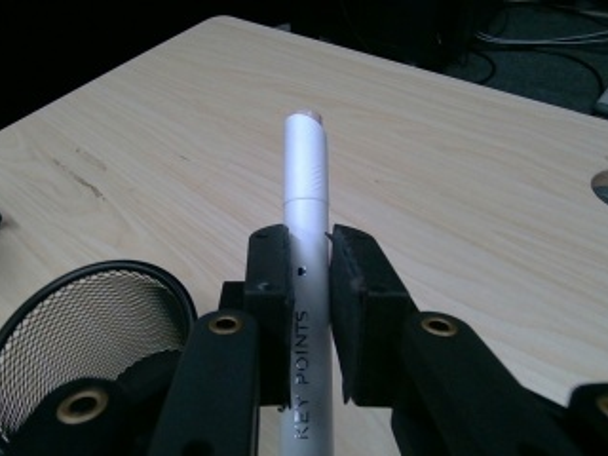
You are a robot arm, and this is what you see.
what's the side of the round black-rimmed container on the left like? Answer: It's an open wire mesh.
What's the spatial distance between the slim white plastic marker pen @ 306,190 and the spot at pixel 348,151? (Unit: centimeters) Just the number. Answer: 28.4
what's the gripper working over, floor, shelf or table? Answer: Table
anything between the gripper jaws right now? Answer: Yes, a slim white pen or marker is between the jaws.
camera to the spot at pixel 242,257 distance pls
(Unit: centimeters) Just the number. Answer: 31.0
